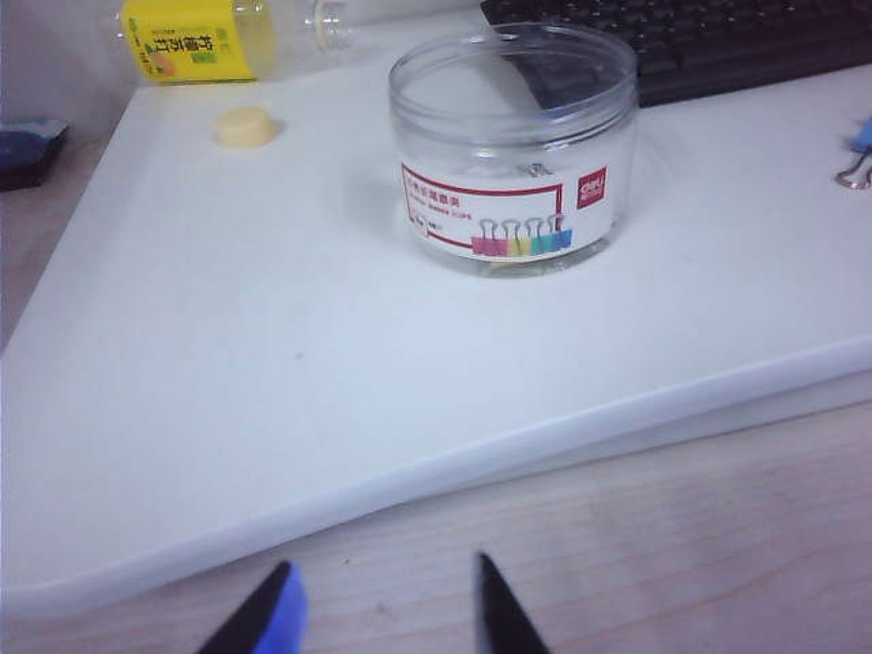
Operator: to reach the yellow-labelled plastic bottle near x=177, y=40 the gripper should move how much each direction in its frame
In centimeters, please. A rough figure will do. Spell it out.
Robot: Left: eighteen centimetres / up: five centimetres / forward: forty-one centimetres
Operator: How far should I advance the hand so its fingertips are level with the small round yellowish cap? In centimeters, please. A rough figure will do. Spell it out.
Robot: Thirty-two centimetres
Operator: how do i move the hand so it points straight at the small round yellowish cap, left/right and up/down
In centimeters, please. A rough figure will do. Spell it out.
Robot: Left: eleven centimetres / up: one centimetre
